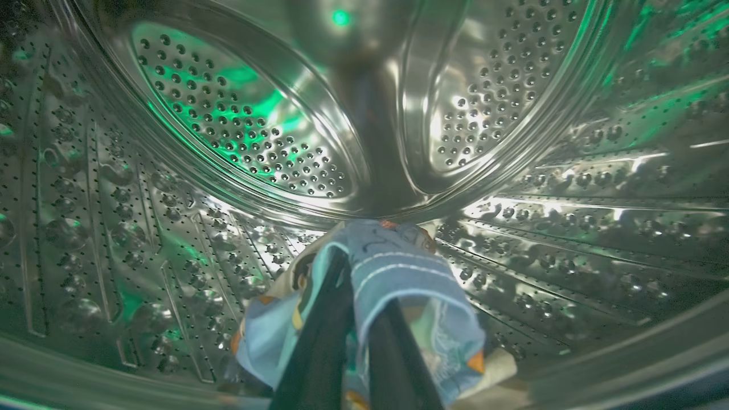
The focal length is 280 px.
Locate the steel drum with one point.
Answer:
[238, 131]

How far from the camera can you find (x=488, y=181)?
0.319 metres

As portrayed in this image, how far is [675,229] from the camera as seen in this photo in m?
0.173

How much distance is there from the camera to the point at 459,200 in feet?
1.112

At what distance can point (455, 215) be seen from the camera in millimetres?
339
